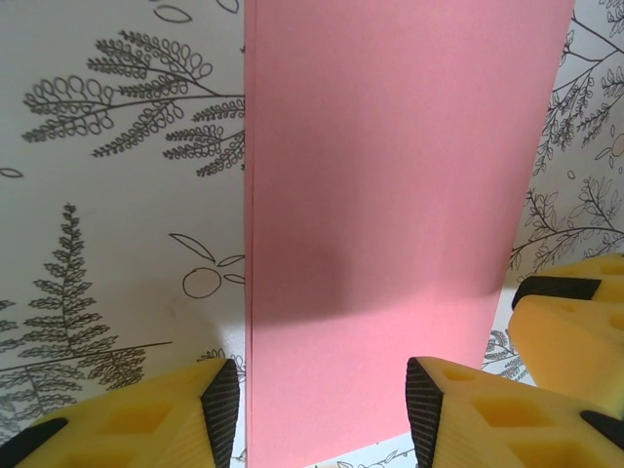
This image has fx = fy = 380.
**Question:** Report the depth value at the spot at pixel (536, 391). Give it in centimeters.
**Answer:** 6.9

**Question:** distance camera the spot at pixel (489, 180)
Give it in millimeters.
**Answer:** 118

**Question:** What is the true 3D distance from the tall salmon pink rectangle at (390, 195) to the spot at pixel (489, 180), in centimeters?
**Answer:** 3.8

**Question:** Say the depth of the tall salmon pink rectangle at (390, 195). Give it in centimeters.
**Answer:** 10.3

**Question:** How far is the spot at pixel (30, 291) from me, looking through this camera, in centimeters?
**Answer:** 7.2

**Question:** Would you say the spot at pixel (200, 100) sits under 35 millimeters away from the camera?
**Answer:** no

